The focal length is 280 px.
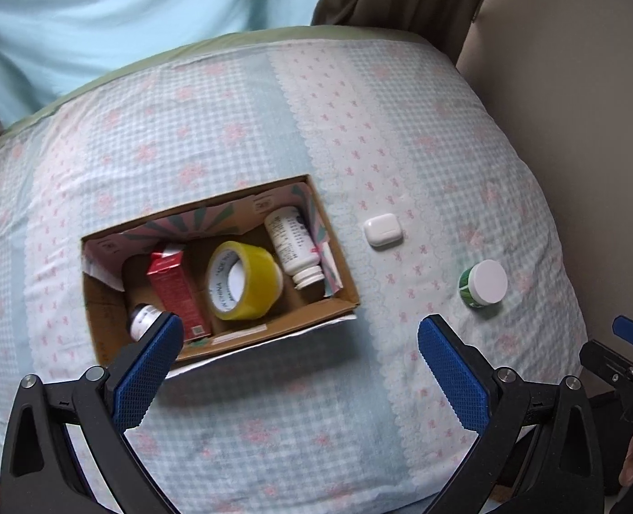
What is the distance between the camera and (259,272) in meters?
0.305

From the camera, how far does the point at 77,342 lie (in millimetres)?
310

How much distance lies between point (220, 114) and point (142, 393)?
1.627ft

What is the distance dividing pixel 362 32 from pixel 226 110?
45.9cm

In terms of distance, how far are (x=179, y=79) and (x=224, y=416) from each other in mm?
637

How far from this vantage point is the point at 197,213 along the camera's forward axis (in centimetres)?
31.1

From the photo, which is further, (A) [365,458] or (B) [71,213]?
(B) [71,213]

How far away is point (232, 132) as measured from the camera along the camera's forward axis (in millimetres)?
434

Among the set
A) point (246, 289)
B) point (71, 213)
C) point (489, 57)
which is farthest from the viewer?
point (489, 57)

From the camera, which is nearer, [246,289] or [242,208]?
[246,289]

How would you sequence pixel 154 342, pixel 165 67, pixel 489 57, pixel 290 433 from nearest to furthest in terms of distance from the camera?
pixel 154 342
pixel 290 433
pixel 165 67
pixel 489 57

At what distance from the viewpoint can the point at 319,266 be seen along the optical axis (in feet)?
1.205

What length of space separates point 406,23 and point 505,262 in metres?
0.750

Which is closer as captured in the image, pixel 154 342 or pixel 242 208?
pixel 154 342

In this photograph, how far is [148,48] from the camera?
572 mm

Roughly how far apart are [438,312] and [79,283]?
58.5 centimetres

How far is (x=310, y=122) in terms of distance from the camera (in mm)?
457

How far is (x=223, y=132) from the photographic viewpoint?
0.433m

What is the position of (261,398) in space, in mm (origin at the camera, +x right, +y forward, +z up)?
(-71, 338, -194)

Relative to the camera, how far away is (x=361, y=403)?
0.349 meters

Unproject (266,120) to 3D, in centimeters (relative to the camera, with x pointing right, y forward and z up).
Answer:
(-8.8, 44.9, 24.4)

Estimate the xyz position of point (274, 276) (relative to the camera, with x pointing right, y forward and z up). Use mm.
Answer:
(-49, 322, -22)

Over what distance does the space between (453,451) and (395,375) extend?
187 millimetres
